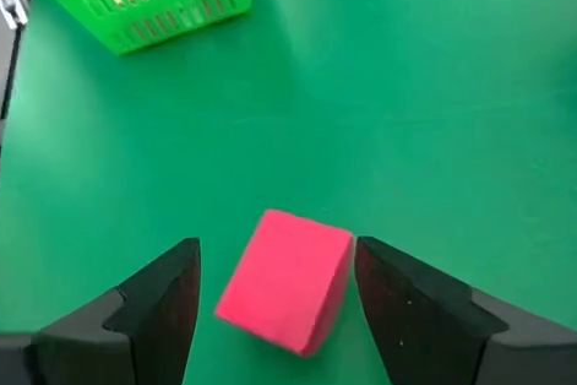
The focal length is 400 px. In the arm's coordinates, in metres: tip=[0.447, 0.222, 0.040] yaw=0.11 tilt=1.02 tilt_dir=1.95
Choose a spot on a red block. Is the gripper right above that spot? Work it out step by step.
Red block: pixel (286, 283)
Spot straight below the gripper: (290, 269)
Error right in the image ≈ -0.003 m
Error up in the image ≈ -0.005 m
Image right, in the arm's axes = (cos(yaw), sin(yaw)) = (cos(0.11), sin(0.11)) = (0.994, 0.110)
Image up, in the arm's axes = (-sin(yaw), cos(yaw)) = (-0.110, 0.994)
Move = error right * image right + error up * image up = -0.003 * (0.994, 0.110) + (-0.005) * (-0.110, 0.994) = (-0.002, -0.005) m
Target = tip + move = (0.447, 0.222) + (-0.002, -0.005) = (0.445, 0.217) m
Length of the move = sqrt((-0.002)^2 + (-0.005)^2) = 0.005 m
Lined up (within 0.02 m)? 0.005 < 0.02, so yes
